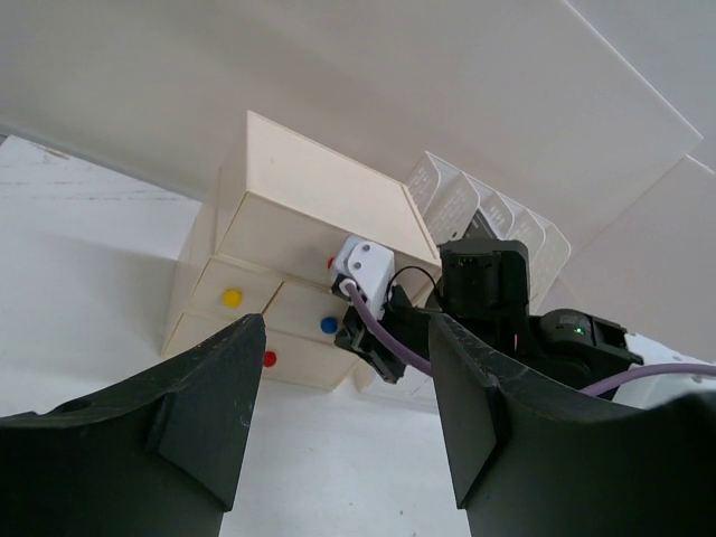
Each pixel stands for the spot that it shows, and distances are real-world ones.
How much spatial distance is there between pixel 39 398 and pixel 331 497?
0.303m

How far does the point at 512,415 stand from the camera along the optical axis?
0.065 meters

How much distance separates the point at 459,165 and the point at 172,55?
502mm

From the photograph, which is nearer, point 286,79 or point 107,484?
point 107,484

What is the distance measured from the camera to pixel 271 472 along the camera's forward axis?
1.511ft

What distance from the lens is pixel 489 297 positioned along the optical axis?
34.4 centimetres

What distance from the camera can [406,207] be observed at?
537mm

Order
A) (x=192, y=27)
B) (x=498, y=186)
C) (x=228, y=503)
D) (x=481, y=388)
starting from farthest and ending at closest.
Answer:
1. (x=498, y=186)
2. (x=192, y=27)
3. (x=228, y=503)
4. (x=481, y=388)

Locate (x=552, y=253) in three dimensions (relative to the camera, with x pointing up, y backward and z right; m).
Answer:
(0.039, -0.783, 0.343)

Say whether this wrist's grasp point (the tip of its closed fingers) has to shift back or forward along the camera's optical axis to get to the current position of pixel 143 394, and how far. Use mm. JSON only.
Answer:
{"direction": "back", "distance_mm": 69}

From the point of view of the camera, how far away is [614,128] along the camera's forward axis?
2.711 feet

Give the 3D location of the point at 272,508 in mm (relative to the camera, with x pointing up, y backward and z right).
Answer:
(-234, -435, -89)

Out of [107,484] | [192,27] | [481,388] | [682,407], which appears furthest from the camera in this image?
[192,27]

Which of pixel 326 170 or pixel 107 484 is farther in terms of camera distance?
pixel 326 170

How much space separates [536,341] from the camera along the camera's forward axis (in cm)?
34.0

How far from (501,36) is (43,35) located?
0.639m

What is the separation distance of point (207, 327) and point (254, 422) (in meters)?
0.122

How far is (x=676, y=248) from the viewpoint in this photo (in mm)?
871

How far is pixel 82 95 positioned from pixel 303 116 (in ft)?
1.028

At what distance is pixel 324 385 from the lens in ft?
1.911

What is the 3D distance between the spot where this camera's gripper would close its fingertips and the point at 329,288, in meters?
0.312

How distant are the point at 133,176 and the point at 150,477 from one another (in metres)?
0.722

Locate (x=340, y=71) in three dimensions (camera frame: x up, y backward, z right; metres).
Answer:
(0.308, -0.659, -0.031)

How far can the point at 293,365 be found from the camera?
1.775ft

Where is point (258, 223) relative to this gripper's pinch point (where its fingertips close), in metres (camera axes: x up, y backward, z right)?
(0.062, -0.240, -0.085)

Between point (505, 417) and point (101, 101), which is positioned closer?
point (505, 417)

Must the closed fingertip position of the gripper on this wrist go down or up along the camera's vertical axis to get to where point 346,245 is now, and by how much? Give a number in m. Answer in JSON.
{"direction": "up", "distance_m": 0.041}
